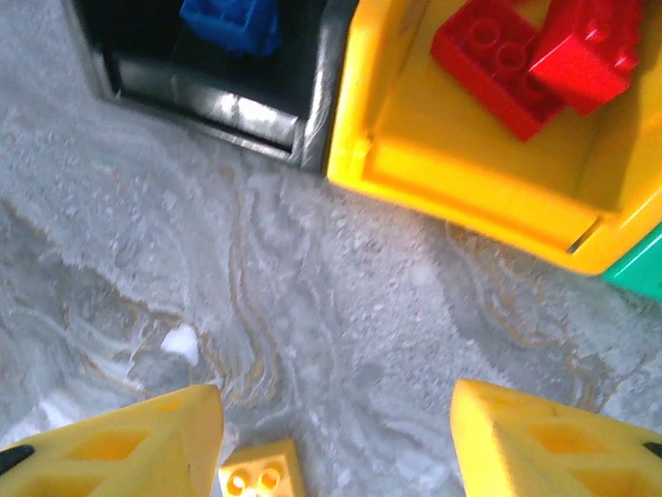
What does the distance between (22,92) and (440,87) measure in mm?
233

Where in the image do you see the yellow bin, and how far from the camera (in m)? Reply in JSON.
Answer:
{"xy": [465, 181], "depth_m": 0.158}

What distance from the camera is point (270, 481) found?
0.18 m

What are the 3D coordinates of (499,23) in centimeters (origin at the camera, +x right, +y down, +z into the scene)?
(7.5, -10.2, 18.0)

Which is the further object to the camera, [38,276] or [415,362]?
[38,276]

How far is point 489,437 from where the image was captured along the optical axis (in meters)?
0.07

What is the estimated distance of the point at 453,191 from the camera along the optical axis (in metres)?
0.16

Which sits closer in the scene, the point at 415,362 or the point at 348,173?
the point at 348,173

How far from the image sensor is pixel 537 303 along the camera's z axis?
19.3 cm

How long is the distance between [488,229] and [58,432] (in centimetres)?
15.5

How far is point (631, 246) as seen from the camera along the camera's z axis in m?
0.15

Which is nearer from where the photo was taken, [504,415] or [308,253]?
[504,415]

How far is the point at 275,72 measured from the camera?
0.693ft

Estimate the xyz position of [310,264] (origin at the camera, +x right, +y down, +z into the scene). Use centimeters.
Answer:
(-1.1, 0.8, 20.5)

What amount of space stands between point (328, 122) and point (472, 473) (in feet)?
0.41

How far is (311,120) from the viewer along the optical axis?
0.16 metres

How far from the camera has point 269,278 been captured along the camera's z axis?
207mm

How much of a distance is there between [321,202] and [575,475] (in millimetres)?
166
